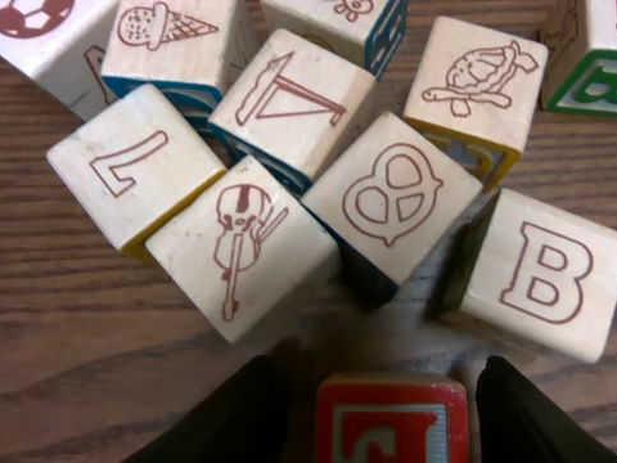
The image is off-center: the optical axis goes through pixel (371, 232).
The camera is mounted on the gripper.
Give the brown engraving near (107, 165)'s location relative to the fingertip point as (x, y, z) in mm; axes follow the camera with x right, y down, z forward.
-58, -49, -2
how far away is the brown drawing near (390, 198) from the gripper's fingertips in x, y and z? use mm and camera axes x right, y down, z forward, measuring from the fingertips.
5, -41, -3
